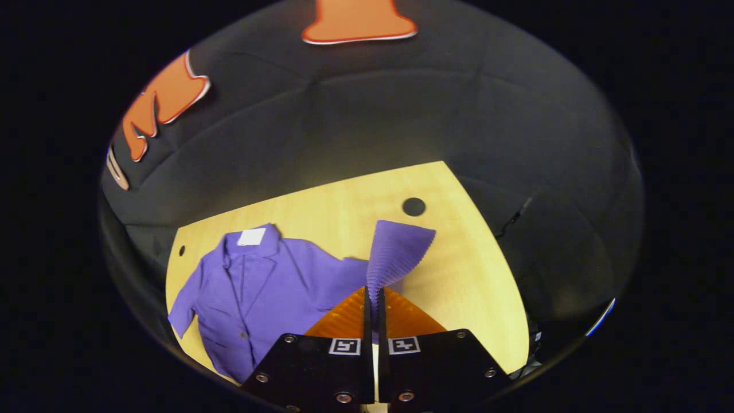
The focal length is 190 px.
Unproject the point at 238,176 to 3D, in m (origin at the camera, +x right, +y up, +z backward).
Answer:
(-0.313, 0.096, -0.357)

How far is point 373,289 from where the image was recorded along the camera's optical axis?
0.14 m

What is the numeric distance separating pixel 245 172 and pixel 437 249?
46.0cm

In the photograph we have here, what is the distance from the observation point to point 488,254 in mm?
302

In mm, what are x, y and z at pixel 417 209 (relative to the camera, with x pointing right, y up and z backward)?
(111, 8, -404)

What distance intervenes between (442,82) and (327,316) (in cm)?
39.8

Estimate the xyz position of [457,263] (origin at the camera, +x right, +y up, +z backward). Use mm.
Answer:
(167, -108, -305)

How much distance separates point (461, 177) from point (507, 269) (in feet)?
1.18

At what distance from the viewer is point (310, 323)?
252 millimetres

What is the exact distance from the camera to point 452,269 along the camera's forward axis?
29.8cm

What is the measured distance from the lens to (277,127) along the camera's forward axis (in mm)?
270

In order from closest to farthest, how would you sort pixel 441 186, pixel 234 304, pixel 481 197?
pixel 234 304 < pixel 441 186 < pixel 481 197

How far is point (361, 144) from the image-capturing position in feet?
1.20

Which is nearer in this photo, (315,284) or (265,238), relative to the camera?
(315,284)

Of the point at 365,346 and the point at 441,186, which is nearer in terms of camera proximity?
the point at 365,346

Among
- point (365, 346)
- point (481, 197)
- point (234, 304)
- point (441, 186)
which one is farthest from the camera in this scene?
point (481, 197)

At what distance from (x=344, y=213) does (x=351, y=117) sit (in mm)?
240

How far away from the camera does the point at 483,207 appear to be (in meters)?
0.61

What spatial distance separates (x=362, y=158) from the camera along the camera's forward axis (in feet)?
1.36

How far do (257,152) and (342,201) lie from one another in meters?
0.24

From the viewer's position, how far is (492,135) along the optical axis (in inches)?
14.13

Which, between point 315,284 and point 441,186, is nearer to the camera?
point 315,284

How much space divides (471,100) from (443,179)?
0.808 feet
